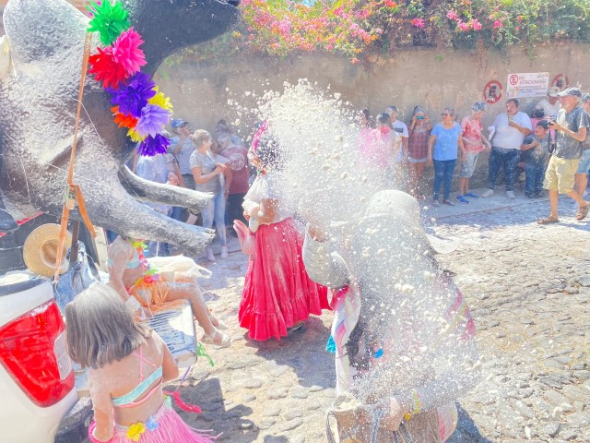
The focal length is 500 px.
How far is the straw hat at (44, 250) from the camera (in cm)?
253.3
